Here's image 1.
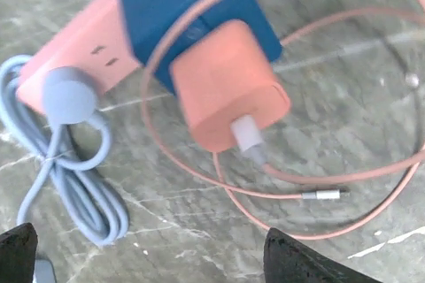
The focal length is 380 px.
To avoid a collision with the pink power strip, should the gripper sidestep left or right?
Right.
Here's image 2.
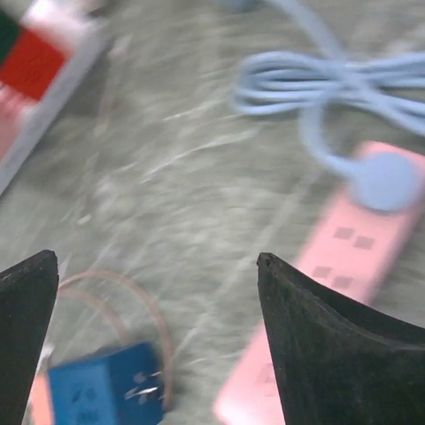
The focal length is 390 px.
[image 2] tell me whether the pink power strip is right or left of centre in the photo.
Right.
